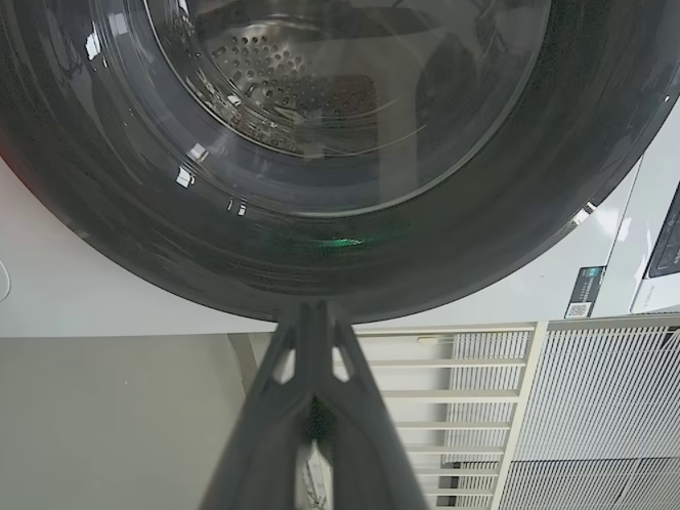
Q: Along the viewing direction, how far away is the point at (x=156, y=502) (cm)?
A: Roughly 108.9 centimetres.
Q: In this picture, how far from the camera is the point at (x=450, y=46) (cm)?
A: 38.9 centimetres or so.
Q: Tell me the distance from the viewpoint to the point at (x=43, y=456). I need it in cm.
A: Roughly 72.2 centimetres.
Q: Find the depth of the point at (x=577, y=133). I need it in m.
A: 0.366 metres, roughly.
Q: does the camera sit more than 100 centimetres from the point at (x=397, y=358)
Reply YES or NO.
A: YES
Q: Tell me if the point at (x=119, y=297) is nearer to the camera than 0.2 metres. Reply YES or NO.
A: NO
